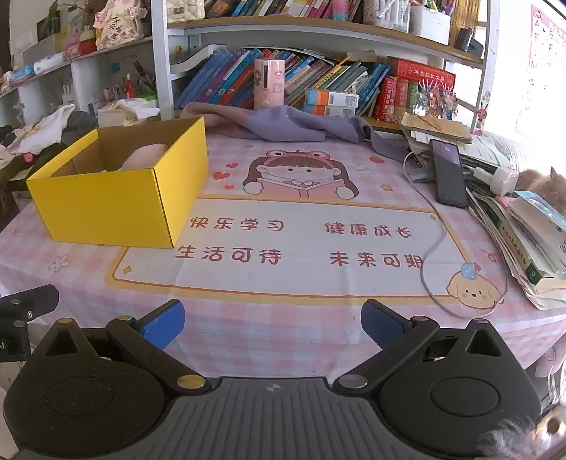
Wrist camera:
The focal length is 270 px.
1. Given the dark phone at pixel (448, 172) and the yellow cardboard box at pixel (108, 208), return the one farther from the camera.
The dark phone.
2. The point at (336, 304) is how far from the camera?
0.288 meters.
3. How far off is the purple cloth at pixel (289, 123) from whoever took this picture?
0.636 meters.
